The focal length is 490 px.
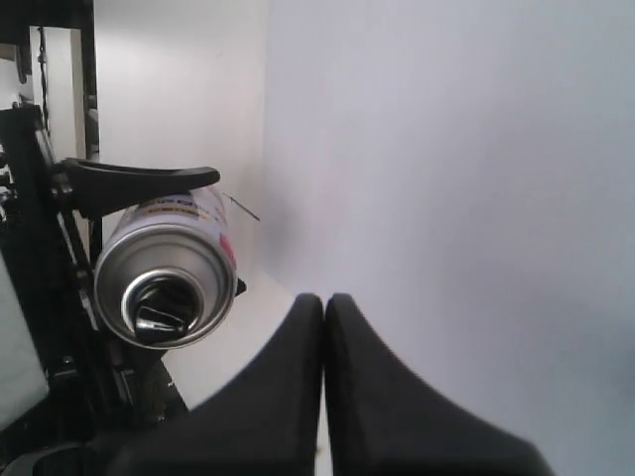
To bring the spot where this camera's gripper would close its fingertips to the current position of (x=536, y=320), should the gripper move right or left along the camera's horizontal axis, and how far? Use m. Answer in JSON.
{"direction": "right", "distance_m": 0.083}

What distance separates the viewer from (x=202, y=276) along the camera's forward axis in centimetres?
21.1

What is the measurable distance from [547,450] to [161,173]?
0.716 ft

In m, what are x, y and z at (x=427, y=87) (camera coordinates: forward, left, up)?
(0.223, -0.050, 0.059)

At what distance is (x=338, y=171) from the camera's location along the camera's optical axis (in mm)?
285

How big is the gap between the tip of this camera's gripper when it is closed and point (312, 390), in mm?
46

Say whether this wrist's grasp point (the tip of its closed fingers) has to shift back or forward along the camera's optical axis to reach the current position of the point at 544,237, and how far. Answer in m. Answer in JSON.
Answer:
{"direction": "forward", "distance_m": 0.063}

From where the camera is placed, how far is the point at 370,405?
6.8 cm

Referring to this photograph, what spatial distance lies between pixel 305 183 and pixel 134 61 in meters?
0.41

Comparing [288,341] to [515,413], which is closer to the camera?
[288,341]

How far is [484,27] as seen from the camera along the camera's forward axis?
196 mm

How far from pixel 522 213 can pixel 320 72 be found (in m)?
0.15

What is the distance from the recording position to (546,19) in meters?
0.17

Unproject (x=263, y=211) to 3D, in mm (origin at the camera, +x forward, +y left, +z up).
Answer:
(369, 40, 4)

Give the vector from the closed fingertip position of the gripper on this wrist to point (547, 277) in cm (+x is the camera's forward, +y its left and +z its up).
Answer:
(6.3, -8.4, 1.1)

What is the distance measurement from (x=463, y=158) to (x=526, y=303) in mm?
65

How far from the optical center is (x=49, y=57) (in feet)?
3.81

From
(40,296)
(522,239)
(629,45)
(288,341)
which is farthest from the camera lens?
(40,296)

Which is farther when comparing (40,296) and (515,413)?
(40,296)

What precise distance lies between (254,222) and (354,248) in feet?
0.41

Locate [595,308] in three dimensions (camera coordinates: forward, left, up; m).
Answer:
(0.170, -0.096, -0.031)

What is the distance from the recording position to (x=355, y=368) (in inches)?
3.18

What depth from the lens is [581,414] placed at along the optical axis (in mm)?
177

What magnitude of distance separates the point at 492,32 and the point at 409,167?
69 mm

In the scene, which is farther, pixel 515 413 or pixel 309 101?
pixel 309 101

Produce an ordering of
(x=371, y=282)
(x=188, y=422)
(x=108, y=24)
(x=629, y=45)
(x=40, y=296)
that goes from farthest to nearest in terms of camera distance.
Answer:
(x=108, y=24) > (x=371, y=282) > (x=40, y=296) > (x=629, y=45) > (x=188, y=422)

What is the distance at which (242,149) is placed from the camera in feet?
1.27
